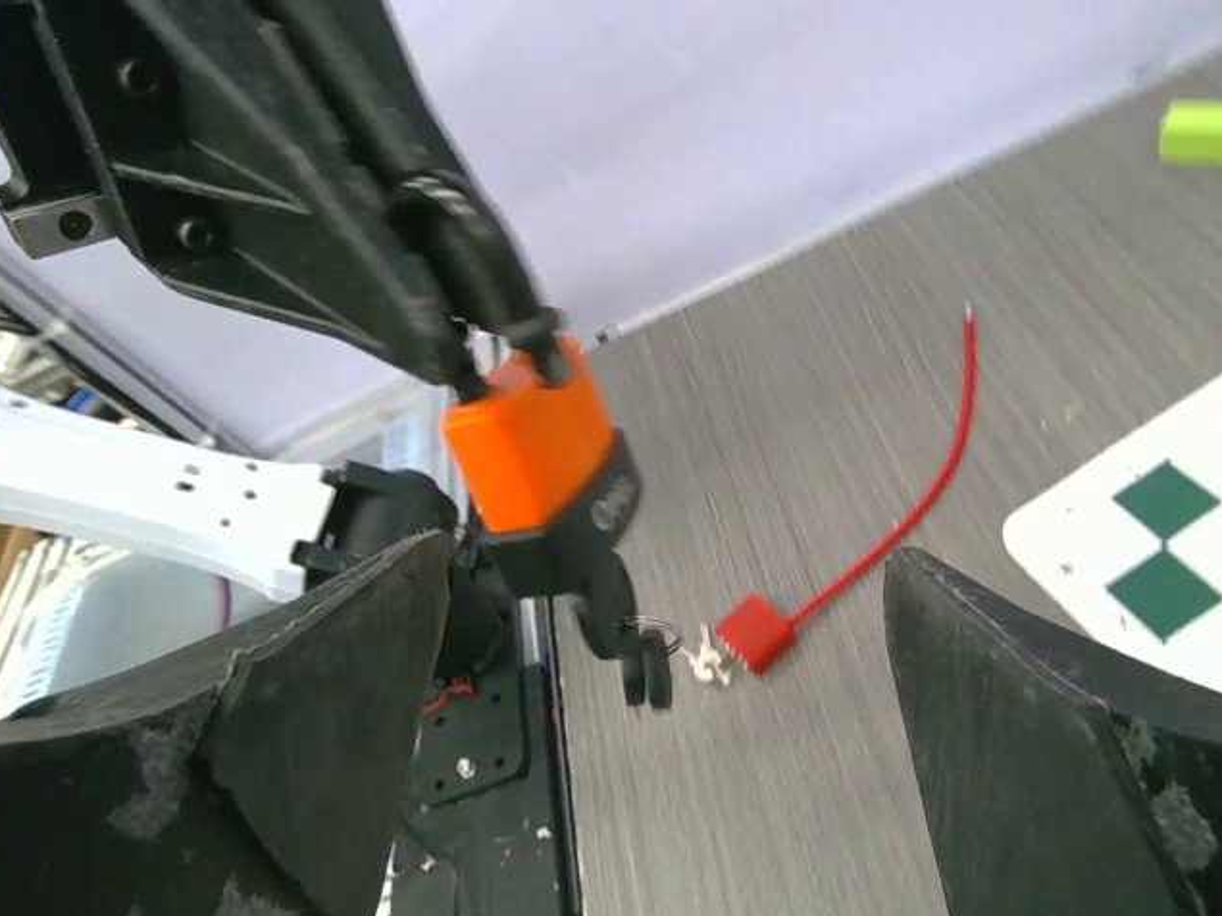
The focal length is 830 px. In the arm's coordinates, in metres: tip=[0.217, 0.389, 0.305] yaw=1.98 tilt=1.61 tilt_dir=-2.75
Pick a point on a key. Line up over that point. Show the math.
Key: at (601, 562)
Spot straight below the gripper: below the image
Offset right in the image ~ -0.019 m
Offset up in the image ~ 0.014 m
Image right, in the arm's axes = (cos(yaw), sin(yaw)) = (cos(1.98), sin(1.98)) = (-0.398, 0.917)
Image up, in the arm's axes = (-sin(yaw), cos(yaw)) = (-0.917, -0.398)
Move = offset right * image right + offset up * image up = -0.019 * (-0.398, 0.917) + 0.014 * (-0.917, -0.398) = (-0.005, -0.023) m
Target = tip + move = (0.217, 0.389) + (-0.005, -0.023) = (0.212, 0.366) m
Length of the move = sqrt((-0.005)**2 + (-0.023)**2) = 0.024 m
Lined up before the move (within 0.02 m)? 0.024 >= 0.02, so no
